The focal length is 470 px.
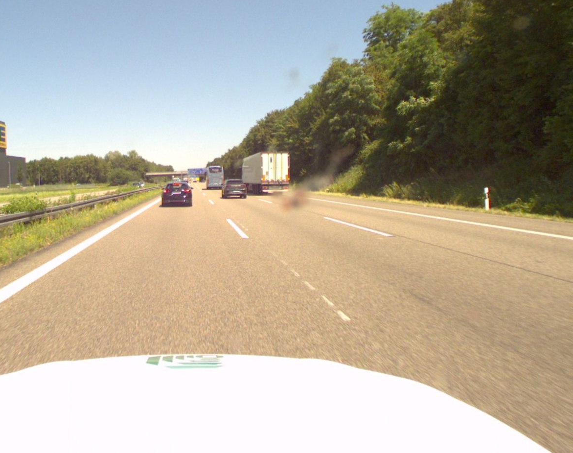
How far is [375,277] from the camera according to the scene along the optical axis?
7963mm

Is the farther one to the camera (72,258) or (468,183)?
(468,183)

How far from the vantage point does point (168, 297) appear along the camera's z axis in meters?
6.17

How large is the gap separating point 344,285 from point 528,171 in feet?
73.3

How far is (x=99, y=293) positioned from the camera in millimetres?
6205

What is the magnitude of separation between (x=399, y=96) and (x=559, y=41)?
39.6ft

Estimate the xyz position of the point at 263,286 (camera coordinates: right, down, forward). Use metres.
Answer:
(-0.41, 0.84, 7.00)

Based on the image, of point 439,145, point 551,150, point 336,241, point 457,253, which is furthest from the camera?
point 439,145

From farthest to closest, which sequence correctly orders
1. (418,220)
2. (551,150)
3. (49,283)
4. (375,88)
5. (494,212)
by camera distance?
1. (375,88)
2. (551,150)
3. (494,212)
4. (418,220)
5. (49,283)

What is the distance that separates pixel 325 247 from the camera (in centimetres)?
1109

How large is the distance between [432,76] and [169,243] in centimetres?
2981

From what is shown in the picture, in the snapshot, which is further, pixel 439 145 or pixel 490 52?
pixel 439 145

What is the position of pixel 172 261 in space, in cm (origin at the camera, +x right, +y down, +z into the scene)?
(-221, 67, 889)

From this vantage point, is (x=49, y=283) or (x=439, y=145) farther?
(x=439, y=145)

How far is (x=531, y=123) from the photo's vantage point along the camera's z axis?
27.0 metres

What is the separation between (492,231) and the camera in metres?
14.6

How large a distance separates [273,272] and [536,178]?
66.5 ft

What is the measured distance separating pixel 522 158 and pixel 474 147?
157 inches

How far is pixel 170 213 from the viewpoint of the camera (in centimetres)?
2239

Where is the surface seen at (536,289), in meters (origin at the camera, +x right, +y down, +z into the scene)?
(3.15, 0.77, 7.33)

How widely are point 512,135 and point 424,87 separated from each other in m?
11.2

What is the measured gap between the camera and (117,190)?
34841mm

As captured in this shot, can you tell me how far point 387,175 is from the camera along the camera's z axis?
1654 inches
